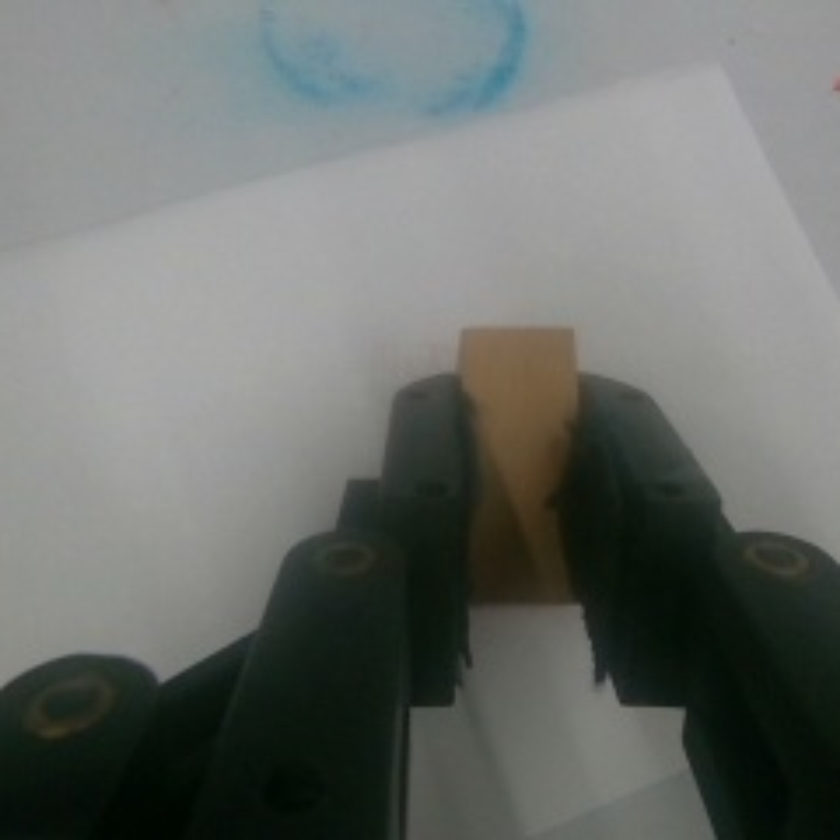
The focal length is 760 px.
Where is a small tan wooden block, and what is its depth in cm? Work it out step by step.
Position in the image: (519, 362)
Endpoints: (518, 330), (518, 600)
Apparent size = 600 − 330 = 270 px
Actual size ≈ 3.4 cm
Depth = focal length × actual size ÷ apparent size = 760 × 3.4 ÷ 270 = 9.6 cm
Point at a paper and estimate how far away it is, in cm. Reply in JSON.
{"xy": [117, 386], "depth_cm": 11.6}
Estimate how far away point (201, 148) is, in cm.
12.8
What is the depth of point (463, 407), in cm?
9.6
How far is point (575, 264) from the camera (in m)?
0.128
